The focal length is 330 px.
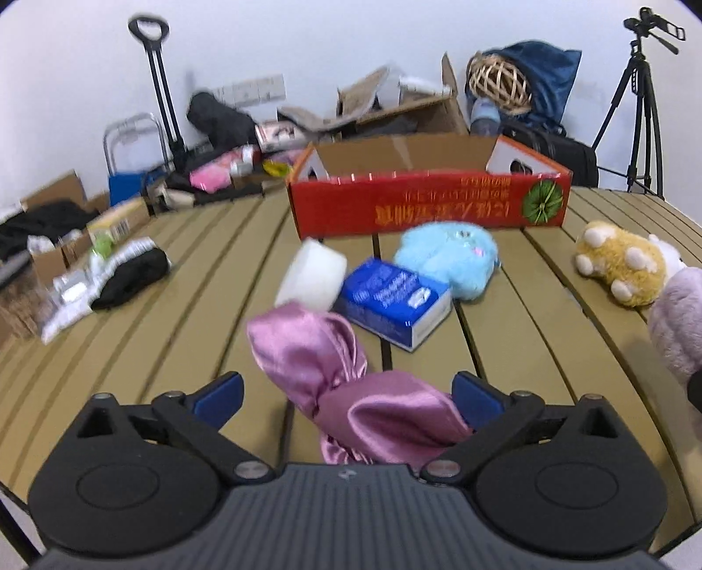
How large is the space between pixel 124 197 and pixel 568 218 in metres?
1.277

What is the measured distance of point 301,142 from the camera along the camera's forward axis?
66.1 centimetres

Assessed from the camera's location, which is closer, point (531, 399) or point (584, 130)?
point (531, 399)

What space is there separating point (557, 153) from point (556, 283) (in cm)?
57.1

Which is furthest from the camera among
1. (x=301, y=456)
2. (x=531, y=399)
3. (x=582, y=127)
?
(x=582, y=127)

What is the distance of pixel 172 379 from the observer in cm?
21.6

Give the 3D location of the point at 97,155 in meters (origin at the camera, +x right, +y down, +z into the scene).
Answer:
(-1.042, -0.573, 0.963)

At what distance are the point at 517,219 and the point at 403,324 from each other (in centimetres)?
23.7

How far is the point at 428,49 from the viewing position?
80.4 centimetres

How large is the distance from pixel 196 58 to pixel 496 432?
1.249 m

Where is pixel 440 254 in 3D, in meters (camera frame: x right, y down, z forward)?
(0.073, -0.032, 0.256)

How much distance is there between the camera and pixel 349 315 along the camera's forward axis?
245 millimetres

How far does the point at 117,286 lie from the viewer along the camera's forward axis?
30.7 centimetres

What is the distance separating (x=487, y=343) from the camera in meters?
0.216

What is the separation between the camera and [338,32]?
0.785 metres

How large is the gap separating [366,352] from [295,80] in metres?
0.999

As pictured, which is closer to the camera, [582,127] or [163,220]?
[163,220]

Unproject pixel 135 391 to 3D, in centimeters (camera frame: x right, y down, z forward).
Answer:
(-16.7, 7.6, 20.8)

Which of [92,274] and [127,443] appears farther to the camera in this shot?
[92,274]

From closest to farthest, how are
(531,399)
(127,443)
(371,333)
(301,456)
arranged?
(127,443) < (531,399) < (301,456) < (371,333)

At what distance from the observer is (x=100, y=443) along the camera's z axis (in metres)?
0.055

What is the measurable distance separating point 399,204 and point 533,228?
0.171 m

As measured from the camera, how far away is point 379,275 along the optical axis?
0.248 meters
